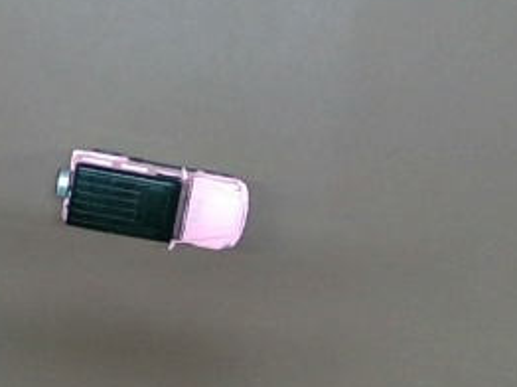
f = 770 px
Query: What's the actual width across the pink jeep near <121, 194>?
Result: I'd say 50 millimetres.
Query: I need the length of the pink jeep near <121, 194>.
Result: Roughly 129 millimetres at its longest.
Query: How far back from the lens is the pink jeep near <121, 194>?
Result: I'd say 499 millimetres.
